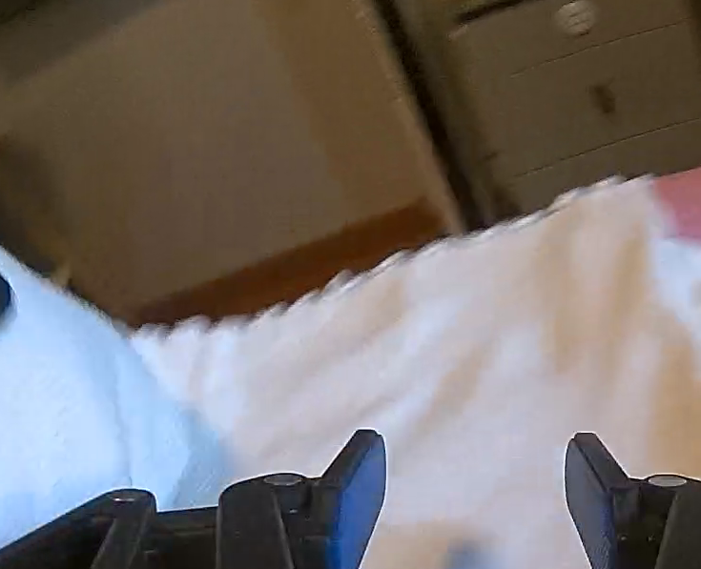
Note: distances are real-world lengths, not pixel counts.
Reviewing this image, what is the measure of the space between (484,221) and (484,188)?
0.223 ft

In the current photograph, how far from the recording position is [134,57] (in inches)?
63.97

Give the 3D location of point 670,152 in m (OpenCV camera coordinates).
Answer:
(0.549, -0.234, 1.135)

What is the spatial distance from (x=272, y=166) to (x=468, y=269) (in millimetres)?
1454

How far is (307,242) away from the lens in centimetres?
181.2

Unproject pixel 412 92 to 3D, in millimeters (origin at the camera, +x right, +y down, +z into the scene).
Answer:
(111, -362, 1311)

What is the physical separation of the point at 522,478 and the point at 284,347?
16.2 centimetres

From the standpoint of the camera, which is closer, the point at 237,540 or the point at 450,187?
the point at 237,540

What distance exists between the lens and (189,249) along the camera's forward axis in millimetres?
1846

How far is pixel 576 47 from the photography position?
1.074m

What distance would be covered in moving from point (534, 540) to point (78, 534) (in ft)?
0.464

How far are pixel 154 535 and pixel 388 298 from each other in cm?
24.8

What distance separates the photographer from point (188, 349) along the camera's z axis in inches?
15.25

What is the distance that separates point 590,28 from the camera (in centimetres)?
105.6

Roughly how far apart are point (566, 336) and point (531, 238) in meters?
0.072

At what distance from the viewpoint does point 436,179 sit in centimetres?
138.8

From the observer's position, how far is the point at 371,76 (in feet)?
5.246

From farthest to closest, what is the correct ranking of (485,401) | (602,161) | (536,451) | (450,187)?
1. (450,187)
2. (602,161)
3. (485,401)
4. (536,451)

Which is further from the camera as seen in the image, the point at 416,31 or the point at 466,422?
the point at 416,31

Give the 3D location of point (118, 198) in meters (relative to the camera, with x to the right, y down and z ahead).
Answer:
(-0.612, -0.220, 1.793)

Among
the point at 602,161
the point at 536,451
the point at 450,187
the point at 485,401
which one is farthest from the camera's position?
the point at 450,187

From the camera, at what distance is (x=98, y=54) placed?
5.338 feet
